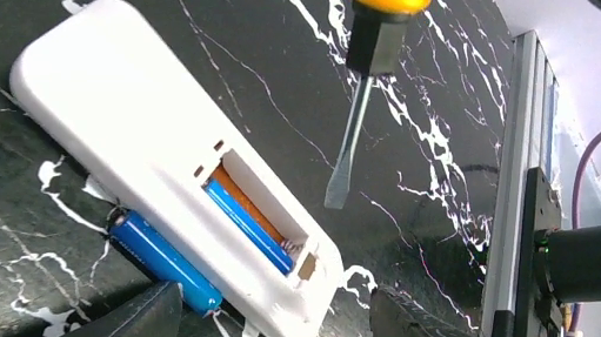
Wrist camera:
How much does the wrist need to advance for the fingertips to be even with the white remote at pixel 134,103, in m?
0.035 meters
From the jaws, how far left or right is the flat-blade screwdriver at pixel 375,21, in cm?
2.4 centimeters right
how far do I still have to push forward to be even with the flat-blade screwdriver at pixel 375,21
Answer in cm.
2.0 centimeters
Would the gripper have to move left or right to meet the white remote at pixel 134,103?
left
